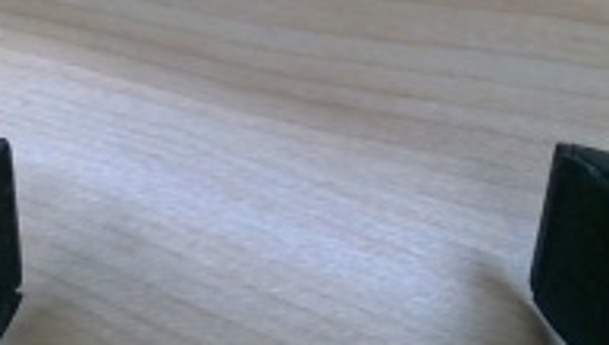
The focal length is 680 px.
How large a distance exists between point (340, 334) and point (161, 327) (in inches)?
1.07

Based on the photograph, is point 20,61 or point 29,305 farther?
point 20,61

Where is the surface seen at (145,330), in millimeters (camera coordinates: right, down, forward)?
(-24, 24, 103)

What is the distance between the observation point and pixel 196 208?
0.113 metres

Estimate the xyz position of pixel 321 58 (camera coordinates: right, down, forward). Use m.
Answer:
(0.003, -0.022, 0.130)

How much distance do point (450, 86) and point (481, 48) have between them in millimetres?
11

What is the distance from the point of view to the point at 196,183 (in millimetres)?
115

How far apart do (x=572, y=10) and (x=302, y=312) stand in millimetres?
82

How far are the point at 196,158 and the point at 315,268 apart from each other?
0.092ft

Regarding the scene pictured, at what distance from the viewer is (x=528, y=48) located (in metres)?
0.135

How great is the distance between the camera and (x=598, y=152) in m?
0.090

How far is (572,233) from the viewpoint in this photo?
0.089m

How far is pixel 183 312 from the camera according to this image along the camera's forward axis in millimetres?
105

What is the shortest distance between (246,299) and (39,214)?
0.038 meters

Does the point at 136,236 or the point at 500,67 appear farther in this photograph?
the point at 500,67

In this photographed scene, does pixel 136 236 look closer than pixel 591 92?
Yes

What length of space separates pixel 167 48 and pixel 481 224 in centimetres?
6.5

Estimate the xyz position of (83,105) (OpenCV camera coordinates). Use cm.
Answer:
(-4.1, -1.2, 12.1)

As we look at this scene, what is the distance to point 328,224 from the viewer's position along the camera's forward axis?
114 mm

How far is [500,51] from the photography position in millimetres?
134

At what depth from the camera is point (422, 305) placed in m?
0.109
